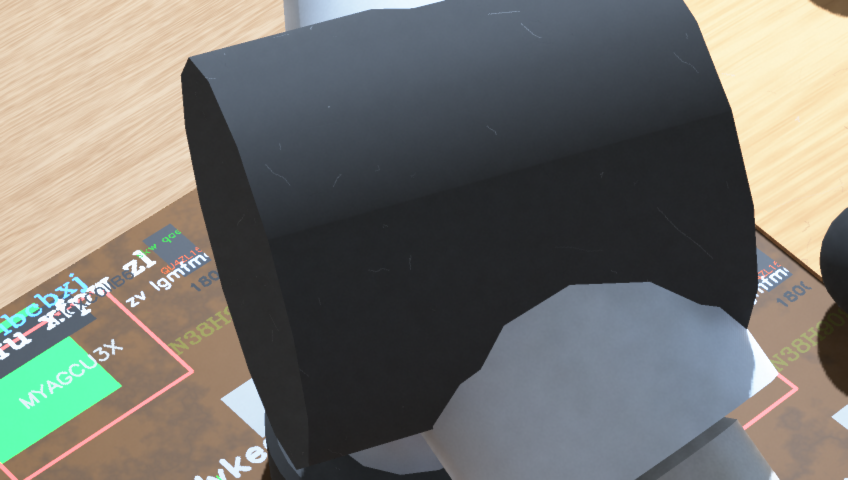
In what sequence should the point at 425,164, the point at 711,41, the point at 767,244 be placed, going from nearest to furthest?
the point at 425,164 → the point at 767,244 → the point at 711,41

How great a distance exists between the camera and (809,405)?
44.57 inches

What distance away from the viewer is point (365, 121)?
53.4cm

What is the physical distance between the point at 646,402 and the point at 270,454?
0.56m

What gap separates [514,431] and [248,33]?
6.004ft

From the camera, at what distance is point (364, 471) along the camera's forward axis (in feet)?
3.52

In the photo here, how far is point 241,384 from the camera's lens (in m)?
1.15

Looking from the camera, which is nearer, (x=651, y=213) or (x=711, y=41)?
(x=651, y=213)

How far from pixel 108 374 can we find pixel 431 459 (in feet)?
0.57

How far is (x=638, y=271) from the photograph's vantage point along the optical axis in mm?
545

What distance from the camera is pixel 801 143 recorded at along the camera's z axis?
4.063ft

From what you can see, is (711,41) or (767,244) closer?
(767,244)

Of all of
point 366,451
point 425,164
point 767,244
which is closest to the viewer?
point 425,164

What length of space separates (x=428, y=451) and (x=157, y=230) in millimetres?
221

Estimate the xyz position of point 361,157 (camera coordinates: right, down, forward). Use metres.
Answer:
(-0.013, -0.017, 0.531)

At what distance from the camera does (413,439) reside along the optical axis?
41.55 inches

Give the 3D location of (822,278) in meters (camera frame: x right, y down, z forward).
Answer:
(0.175, 0.017, 1.149)

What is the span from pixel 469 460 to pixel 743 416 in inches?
23.17

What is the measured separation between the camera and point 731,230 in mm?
548

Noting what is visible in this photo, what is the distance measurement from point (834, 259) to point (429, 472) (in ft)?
0.67

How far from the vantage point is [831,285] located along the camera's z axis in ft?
3.73

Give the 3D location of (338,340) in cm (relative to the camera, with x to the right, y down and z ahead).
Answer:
(-1.7, 2.0, 53.0)

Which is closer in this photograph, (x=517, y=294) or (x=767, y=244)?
(x=517, y=294)
